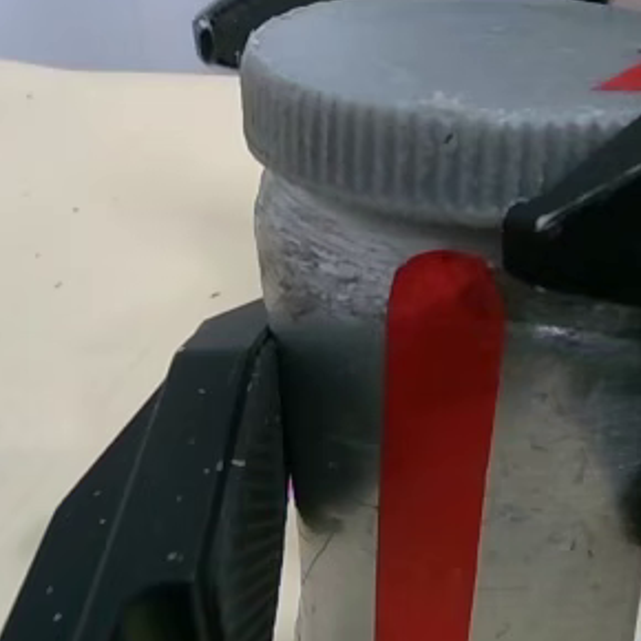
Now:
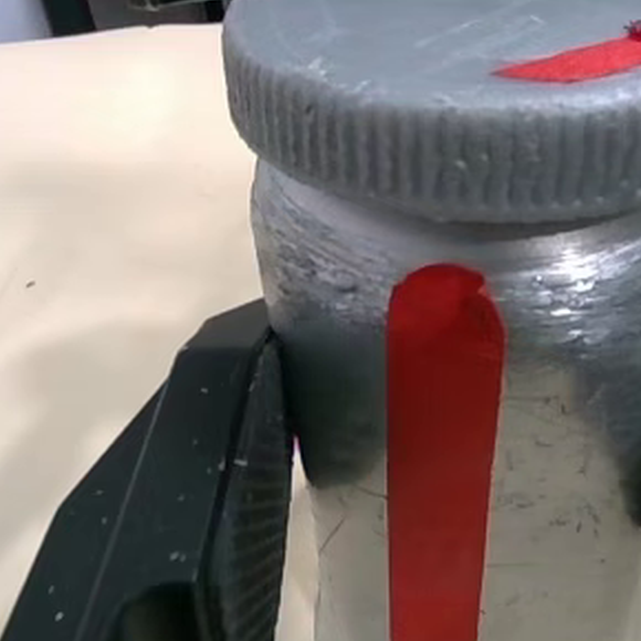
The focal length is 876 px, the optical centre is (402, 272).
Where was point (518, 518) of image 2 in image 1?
moved
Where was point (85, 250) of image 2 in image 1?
hidden
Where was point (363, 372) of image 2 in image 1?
on the gripper
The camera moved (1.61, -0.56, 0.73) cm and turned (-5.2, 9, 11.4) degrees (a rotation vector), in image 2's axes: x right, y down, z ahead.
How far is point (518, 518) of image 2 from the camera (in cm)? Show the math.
Same point in image 1: it moved, so can't triangulate
Estimated depth: about 7.8 cm
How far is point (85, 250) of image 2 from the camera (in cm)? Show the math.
Same point in image 1: hidden, so can't triangulate
Estimated depth: about 42.8 cm
